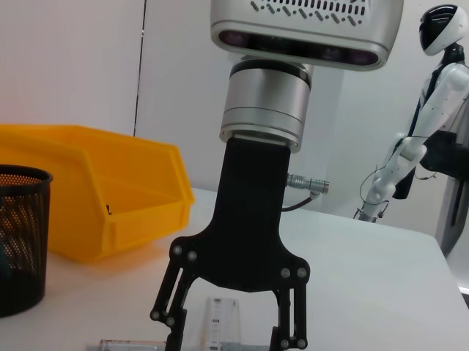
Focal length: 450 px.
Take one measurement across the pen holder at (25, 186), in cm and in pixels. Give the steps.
Real span ~ 12.1 cm
Edges: (26, 167), (26, 309)
Apparent span = 309 - 167 = 142 px
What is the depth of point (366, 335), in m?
0.389
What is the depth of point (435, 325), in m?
0.424
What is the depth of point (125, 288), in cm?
41.6
